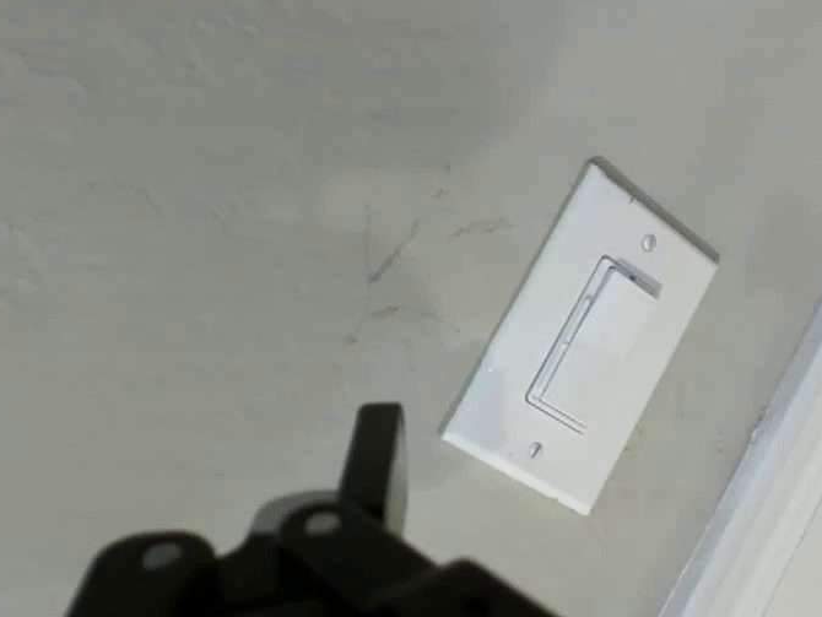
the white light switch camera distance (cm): 36.0
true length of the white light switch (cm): 12.5
